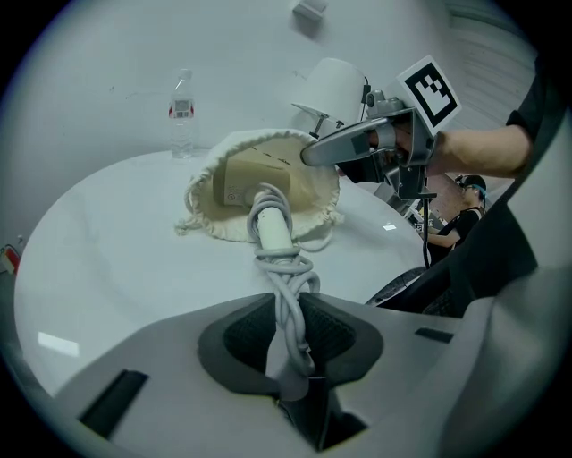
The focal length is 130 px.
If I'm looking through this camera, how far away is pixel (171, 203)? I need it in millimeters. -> approx. 177 mm
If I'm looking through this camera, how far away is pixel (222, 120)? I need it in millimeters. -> approx. 332 mm
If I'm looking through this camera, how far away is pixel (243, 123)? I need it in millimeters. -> approx. 367 mm
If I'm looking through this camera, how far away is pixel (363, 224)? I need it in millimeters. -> approx. 321 mm
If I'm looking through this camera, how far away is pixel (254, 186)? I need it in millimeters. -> approx. 170 mm
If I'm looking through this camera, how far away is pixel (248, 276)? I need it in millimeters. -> approx. 146 mm
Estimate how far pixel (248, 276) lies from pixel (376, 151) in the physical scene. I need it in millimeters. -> approx. 198 mm
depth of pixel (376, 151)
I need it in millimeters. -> approx. 116 mm
